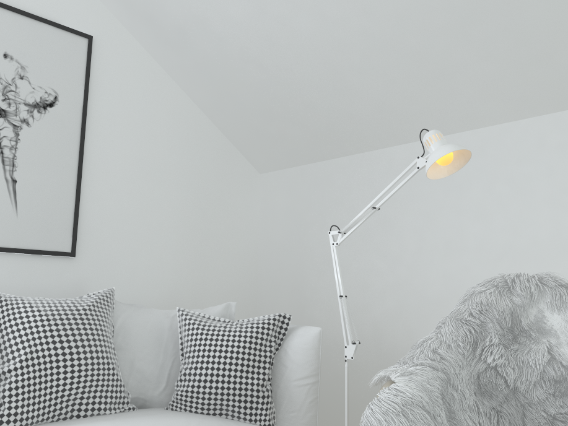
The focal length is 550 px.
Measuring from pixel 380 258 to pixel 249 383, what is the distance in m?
1.01

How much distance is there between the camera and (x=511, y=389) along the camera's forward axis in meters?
1.56

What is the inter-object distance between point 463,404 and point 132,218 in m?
1.81

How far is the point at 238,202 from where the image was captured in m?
3.23

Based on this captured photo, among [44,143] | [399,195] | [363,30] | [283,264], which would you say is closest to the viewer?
[363,30]

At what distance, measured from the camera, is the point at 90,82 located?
262 centimetres

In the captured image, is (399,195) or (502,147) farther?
(399,195)

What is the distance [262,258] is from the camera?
129 inches

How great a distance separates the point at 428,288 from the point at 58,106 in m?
1.88

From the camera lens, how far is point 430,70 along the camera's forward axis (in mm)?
2275

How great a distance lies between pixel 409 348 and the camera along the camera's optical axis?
8.30 feet

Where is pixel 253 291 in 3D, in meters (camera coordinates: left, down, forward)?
(0.18, 0.46, 3.25)

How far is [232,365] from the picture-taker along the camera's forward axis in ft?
6.54

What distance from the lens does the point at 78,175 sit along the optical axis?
252 cm

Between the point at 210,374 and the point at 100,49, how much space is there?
1.67 meters

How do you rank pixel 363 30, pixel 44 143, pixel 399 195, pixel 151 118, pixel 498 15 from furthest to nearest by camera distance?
1. pixel 151 118
2. pixel 399 195
3. pixel 44 143
4. pixel 363 30
5. pixel 498 15

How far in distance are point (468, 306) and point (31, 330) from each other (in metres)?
1.42

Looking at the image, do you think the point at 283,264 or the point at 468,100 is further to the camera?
the point at 283,264

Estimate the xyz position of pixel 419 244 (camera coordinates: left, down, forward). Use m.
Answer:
(-0.63, 0.14, 2.56)

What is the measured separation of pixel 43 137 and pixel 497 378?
80.5 inches

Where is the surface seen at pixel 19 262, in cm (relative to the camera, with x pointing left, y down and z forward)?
(112, 21, 231)

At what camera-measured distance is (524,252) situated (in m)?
2.23

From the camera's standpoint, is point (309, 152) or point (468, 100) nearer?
point (468, 100)
